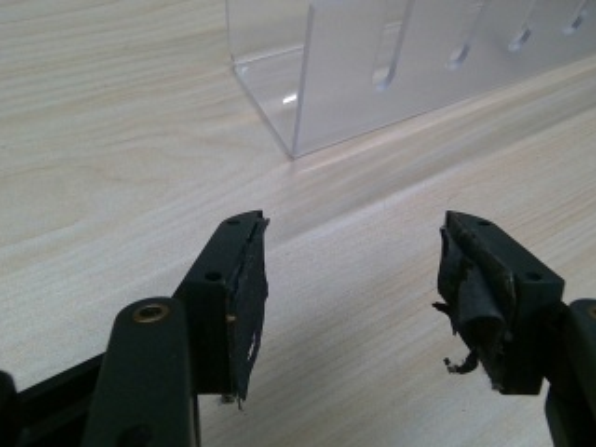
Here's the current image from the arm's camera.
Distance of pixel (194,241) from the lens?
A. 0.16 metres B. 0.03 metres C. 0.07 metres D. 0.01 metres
A.
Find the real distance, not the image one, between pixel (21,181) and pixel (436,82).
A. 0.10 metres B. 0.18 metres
B.
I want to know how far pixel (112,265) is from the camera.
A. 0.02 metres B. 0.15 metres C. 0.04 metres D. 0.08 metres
B.
